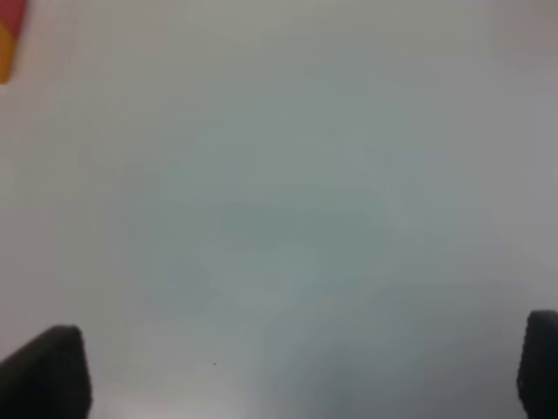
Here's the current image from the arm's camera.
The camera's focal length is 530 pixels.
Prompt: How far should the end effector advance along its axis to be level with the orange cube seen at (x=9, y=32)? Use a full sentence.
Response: The forward offset of the orange cube seen at (x=9, y=32) from the gripper's fingertips along the tool axis is 31.4 cm.

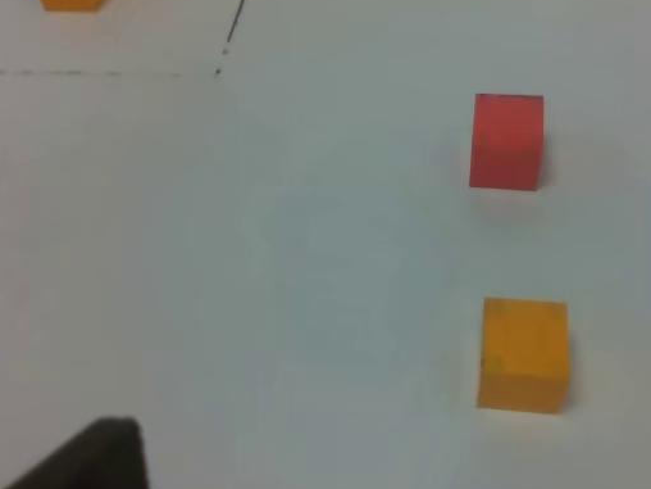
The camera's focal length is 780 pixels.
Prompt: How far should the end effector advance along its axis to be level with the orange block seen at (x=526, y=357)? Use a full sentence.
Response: The forward offset of the orange block seen at (x=526, y=357) from the gripper's fingertips along the tool axis is 20.8 cm.

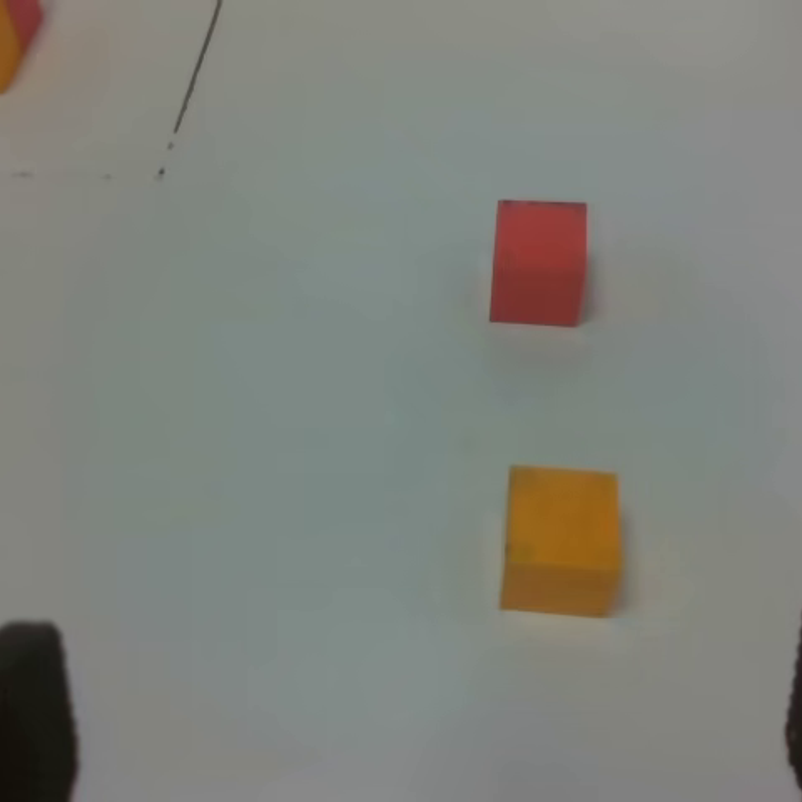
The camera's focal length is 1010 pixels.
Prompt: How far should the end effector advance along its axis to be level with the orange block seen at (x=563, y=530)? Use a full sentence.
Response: The forward offset of the orange block seen at (x=563, y=530) from the gripper's fingertips along the tool axis is 21.2 cm.

